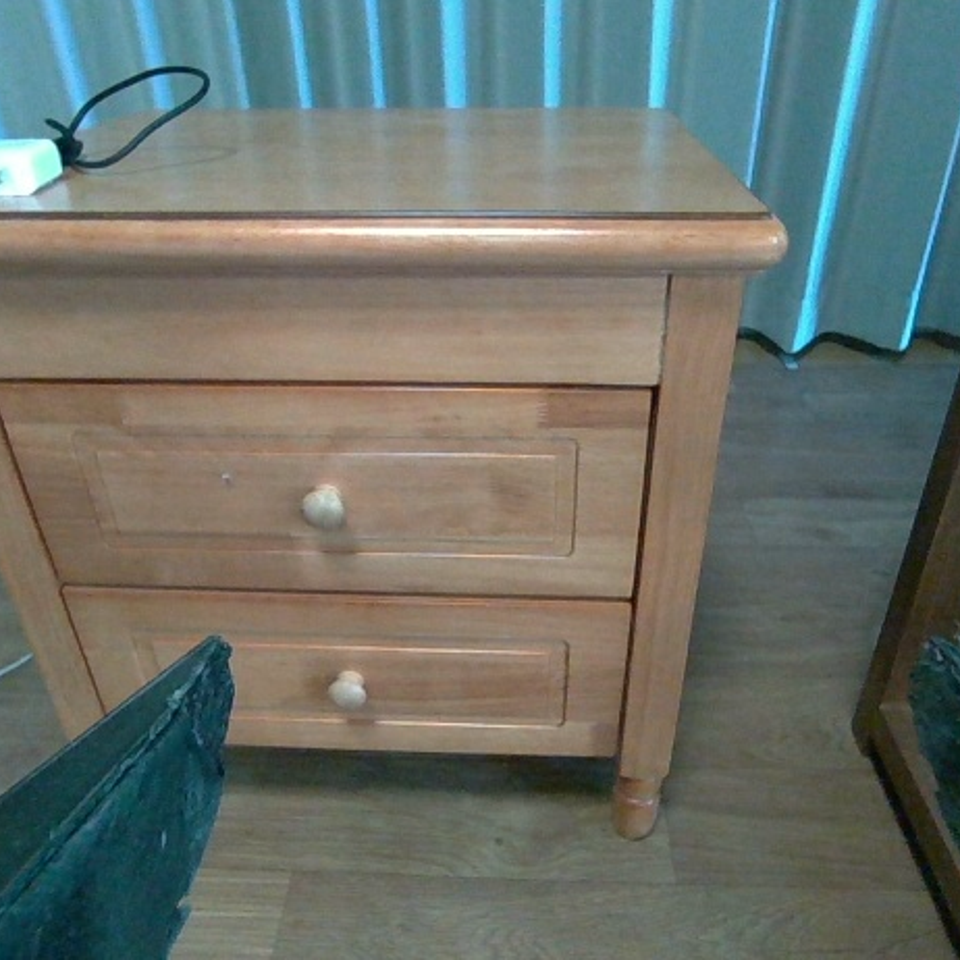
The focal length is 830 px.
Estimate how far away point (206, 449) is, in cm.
47.6
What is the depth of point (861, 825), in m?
0.668
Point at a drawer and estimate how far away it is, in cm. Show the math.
Pixel: (447, 674)
Opposite edges: (90, 665), (622, 679)
Size in the image = √((622 - 90)² + (679 - 665)²) = 532 px
True size ≈ 36.9 cm
Distance from the camera = focal length × true size / size in the image = 830 × 36.9 / 532 = 57.6 cm
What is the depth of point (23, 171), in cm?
43.9
